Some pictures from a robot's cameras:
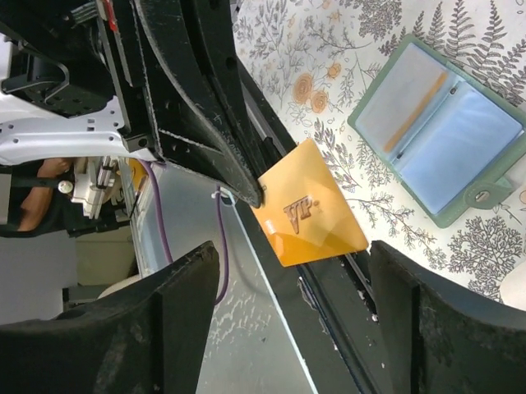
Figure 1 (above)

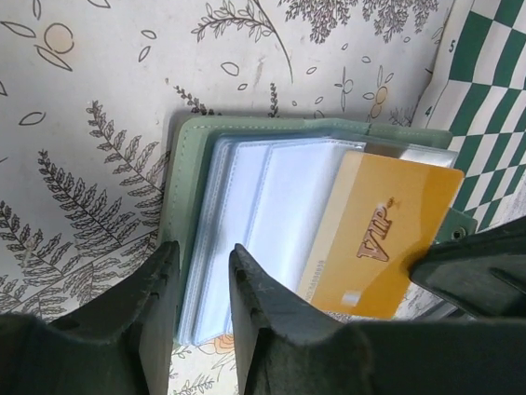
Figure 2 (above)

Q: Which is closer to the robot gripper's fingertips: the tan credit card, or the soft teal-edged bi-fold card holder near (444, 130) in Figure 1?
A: The tan credit card
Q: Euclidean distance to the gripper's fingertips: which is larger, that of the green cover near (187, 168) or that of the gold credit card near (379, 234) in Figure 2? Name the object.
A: The gold credit card
